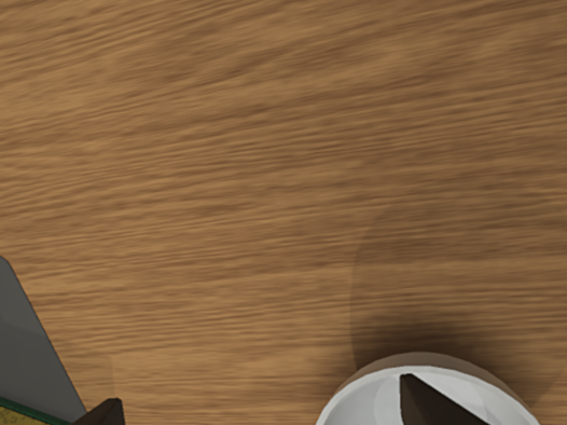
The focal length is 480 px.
### Forward gap along the gripper's pointing direction between gripper tips and the surface at (x=537, y=205) (centimeters)?
In the gripper's forward direction, the gap from the tips to the surface at (x=537, y=205) measures 10.0cm.

### What depth does the camera see the surface at (x=4, y=180) at (centimeters)?
Measured from the camera, the surface at (x=4, y=180) is 27.8cm away.

### On which side, left or right, of the fingers is the surface at (x=537, y=205)?
To bring the tool in line with the surface at (x=537, y=205), nudge it right.

### Which way, and how far, should the hand shift sideways to be centered on the surface at (x=4, y=180) (centimeters)?
To be in line with the surface at (x=4, y=180), the fingertips should slide 15.6cm to the left.

### How far is the surface at (x=4, y=180) from the tool's pointing line, up or down, in the wrist camera image (centimeters)?
On the wrist cam picture, the surface at (x=4, y=180) is away from where the fingers aim, vertically, by 3.0cm up.

